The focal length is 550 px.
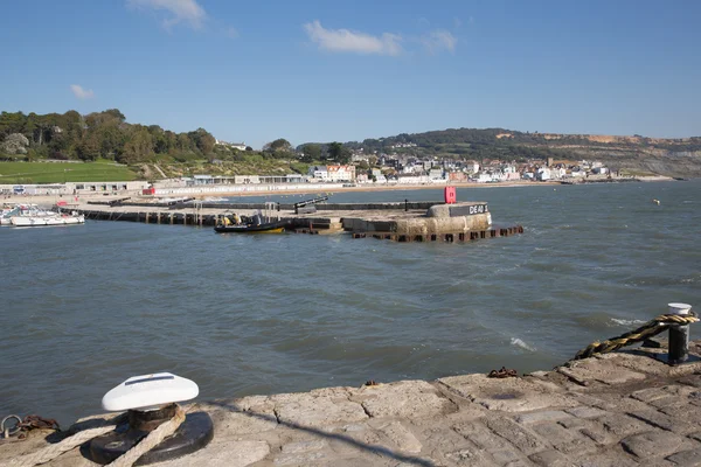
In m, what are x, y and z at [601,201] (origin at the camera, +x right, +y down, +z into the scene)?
(31.85, -4.08, 69.75)

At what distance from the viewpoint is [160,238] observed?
3353 centimetres

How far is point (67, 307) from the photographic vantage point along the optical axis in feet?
48.4

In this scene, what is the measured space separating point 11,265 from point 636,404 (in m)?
24.8

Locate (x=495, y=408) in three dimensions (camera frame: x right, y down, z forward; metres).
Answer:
(1.35, 1.62, 5.09)

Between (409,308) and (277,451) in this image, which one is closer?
(277,451)

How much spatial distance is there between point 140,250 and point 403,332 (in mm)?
20212

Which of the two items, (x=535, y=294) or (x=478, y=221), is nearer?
(x=535, y=294)

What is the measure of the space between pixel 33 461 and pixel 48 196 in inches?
3253

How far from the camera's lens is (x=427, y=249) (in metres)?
25.1

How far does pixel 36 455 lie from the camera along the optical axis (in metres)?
4.04

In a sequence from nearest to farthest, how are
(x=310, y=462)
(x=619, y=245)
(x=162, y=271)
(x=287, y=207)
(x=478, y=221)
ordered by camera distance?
1. (x=310, y=462)
2. (x=162, y=271)
3. (x=619, y=245)
4. (x=478, y=221)
5. (x=287, y=207)

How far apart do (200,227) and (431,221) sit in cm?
1982

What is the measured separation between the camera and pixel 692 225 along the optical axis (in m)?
34.7

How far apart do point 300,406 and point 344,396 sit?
1.74ft

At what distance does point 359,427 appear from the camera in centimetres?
469

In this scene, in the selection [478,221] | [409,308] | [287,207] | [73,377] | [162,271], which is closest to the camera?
[73,377]

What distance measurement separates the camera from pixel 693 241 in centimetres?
2680

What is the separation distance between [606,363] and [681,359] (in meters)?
0.78

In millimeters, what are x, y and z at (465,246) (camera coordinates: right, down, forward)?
(5418, 633, 25844)

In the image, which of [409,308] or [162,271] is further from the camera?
[162,271]

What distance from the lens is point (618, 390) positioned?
5.58m

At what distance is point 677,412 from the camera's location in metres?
4.89
